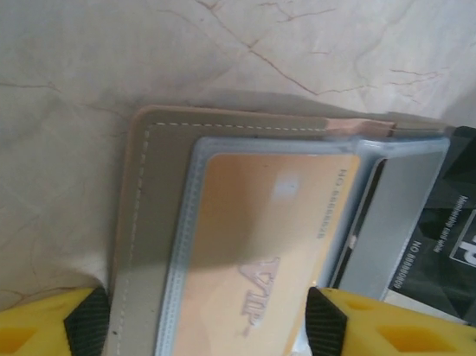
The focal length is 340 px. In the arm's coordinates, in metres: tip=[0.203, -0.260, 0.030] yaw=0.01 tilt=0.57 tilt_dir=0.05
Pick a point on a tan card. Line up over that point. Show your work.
Tan card: at (260, 254)
Spot straight below the gripper: (194, 291)
Offset right in the image ≈ 0.022 m
Offset up in the image ≈ 0.006 m
Image right, in the arm's axes = (cos(yaw), sin(yaw)) = (cos(0.01), sin(0.01)) = (1.000, 0.010)
Image up, in the arm's axes = (-sin(yaw), cos(yaw)) = (-0.010, 1.000)
Move = offset right × image right + offset up × image up = 0.022 × (1.000, 0.010) + 0.006 × (-0.010, 1.000) = (0.022, 0.006) m
Target = tip + move = (0.203, -0.260) + (0.022, 0.006) = (0.225, -0.254) m
Length of the move = √(0.022² + 0.006²) = 0.023 m
Lined up already (within 0.02 m)? 0.023 ≥ 0.02, so no
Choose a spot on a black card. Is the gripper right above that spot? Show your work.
Black card: at (451, 254)
Spot straight below the gripper: (194, 291)
Offset right in the image ≈ 0.125 m
Offset up in the image ≈ -0.027 m, ignoring height (the point only appears above the landing spot because of the viewpoint)
Image right, in the arm's axes = (cos(yaw), sin(yaw)) = (cos(0.01), sin(0.01)) = (1.000, 0.010)
Image up, in the arm's axes = (-sin(yaw), cos(yaw)) = (-0.010, 1.000)
Move = offset right × image right + offset up × image up = 0.125 × (1.000, 0.010) + (-0.027) × (-0.010, 1.000) = (0.125, -0.026) m
Target = tip + move = (0.203, -0.260) + (0.125, -0.026) = (0.328, -0.286) m
Length of the move = √(0.125² + (-0.026)²) = 0.128 m
Lined up (within 0.02 m)? 0.128 ≥ 0.02, so no
